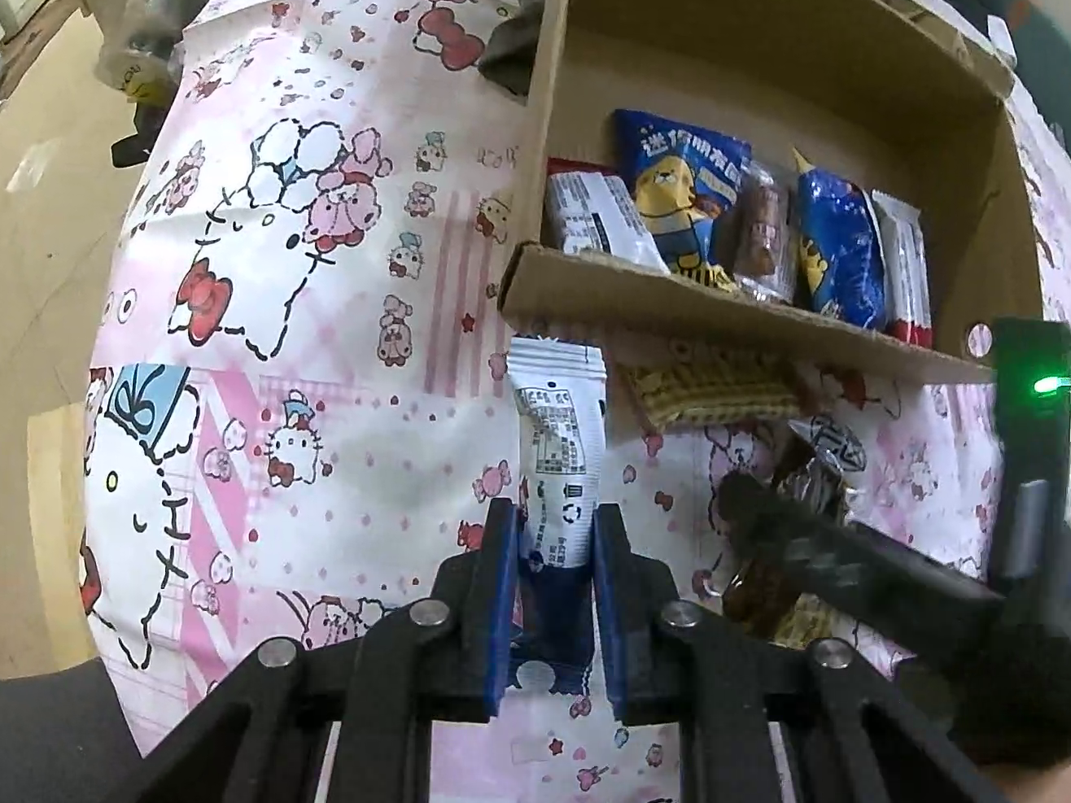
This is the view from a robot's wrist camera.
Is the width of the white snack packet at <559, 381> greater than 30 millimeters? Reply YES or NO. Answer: NO.
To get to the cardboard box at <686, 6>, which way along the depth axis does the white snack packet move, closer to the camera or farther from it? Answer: Farther.
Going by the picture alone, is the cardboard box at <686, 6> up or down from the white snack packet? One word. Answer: Up.
